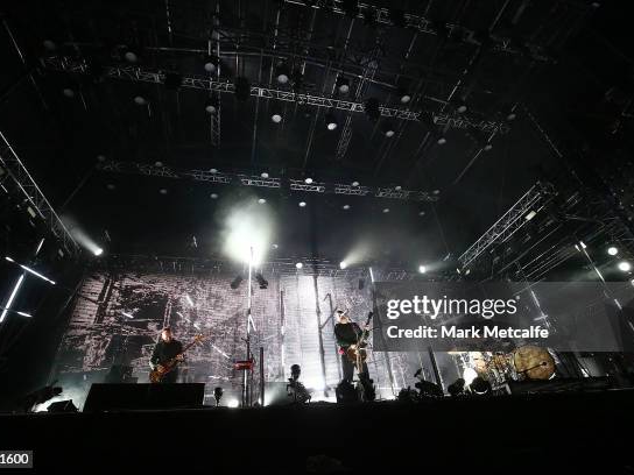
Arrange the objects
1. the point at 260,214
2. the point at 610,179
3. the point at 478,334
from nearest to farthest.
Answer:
1. the point at 610,179
2. the point at 478,334
3. the point at 260,214

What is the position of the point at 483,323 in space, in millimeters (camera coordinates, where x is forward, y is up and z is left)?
(9714, -2623, -5051)

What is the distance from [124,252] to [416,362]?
35.5 feet

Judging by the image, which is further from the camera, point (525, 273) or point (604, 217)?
point (525, 273)

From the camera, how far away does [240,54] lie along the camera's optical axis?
7155mm

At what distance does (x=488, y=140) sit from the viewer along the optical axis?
8739 mm

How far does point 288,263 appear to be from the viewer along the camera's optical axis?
12.0 m

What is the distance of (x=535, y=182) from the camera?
26.6 ft

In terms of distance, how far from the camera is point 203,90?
26.7 ft

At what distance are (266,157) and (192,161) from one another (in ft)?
7.51

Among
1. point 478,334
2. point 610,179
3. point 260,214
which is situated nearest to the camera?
point 610,179

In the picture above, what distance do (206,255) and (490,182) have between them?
957 centimetres

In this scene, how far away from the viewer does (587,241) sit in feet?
26.4

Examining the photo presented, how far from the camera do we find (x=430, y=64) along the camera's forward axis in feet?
24.8

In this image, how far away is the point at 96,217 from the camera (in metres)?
9.81

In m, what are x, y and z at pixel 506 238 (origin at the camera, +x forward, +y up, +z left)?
(9.05, -0.02, -5.36)

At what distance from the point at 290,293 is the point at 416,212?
218 inches

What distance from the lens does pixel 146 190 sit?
9.84 meters

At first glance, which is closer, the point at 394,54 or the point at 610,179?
the point at 610,179

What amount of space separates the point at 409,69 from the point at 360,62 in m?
1.27

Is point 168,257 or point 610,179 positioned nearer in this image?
point 610,179

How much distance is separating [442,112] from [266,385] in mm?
8877

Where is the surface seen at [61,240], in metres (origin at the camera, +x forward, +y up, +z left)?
(8.38, -0.09, 7.02)
